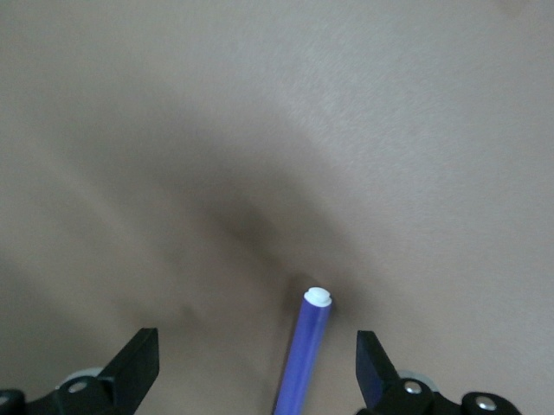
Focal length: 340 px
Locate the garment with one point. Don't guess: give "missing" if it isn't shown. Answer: missing
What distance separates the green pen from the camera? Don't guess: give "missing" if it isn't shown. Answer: missing
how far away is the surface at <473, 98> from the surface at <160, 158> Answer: 0.161 m.
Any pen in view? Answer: Yes.
